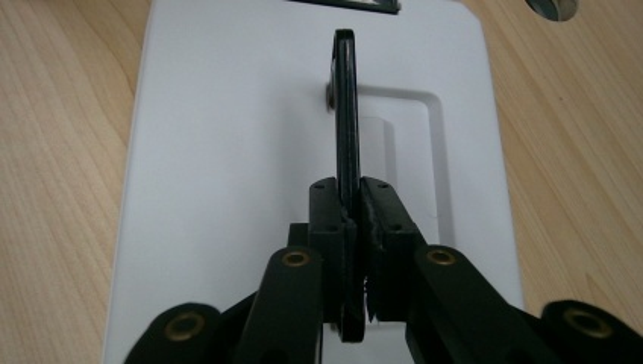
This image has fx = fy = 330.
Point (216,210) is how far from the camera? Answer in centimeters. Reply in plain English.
From where the picture was taken, point (216,210) is about 13.6 cm away.
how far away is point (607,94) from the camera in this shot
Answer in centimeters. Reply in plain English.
Measured from the camera, point (607,94) is 22.9 cm away.
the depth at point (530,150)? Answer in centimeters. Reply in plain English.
The distance from the camera to point (530,150) comes out to 20.5 cm.
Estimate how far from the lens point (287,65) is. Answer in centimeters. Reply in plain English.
Looking through the camera, point (287,65) is about 15.7 cm away.
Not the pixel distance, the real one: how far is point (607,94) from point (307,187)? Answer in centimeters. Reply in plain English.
A straight line from point (607,94) to point (307,187) would be 23.2 cm long.
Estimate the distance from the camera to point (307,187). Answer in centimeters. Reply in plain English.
The distance between the lens and point (307,187) is 14.6 cm.
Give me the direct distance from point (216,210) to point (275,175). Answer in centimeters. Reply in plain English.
A string stretched from point (216,210) to point (275,175) would measure 2.9 cm.
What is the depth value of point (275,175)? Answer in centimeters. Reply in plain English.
Point (275,175) sits 14.4 cm from the camera.
